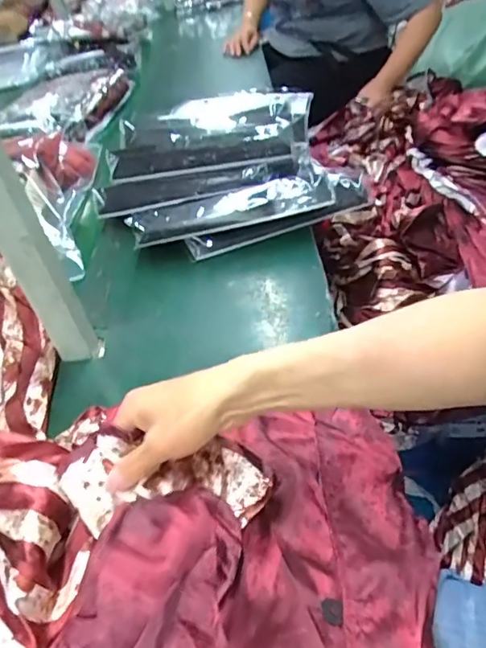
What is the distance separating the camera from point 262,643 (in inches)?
13.92

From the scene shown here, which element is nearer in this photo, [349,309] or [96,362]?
[96,362]

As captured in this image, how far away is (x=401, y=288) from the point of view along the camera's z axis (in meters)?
0.878

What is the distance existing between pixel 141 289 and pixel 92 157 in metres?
0.495

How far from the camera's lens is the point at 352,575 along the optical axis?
14.99 inches

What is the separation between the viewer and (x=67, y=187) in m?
0.989

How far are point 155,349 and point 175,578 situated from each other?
343 mm

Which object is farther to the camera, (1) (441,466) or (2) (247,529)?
(1) (441,466)

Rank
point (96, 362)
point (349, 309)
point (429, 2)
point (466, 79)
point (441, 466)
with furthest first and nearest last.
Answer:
point (466, 79) > point (429, 2) > point (441, 466) > point (349, 309) > point (96, 362)

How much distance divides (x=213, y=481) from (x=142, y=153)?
1.870 ft

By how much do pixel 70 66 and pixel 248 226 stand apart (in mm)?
1169

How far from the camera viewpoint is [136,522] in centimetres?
39.1

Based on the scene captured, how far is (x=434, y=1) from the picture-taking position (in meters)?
1.458

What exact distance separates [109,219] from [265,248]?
28.4 cm

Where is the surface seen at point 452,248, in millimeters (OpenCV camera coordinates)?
(378, -137, 919)

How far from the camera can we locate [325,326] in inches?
24.87

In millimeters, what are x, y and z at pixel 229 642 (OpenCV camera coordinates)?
(-9, 227, 363)

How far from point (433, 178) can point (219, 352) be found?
2.572 ft

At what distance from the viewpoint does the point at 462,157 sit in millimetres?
1155

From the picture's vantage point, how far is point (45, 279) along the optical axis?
0.543 meters

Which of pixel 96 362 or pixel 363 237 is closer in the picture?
pixel 96 362

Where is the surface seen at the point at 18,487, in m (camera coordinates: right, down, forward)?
(-0.190, 0.138, 0.431)

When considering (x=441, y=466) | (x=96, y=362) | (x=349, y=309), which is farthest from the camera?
(x=441, y=466)
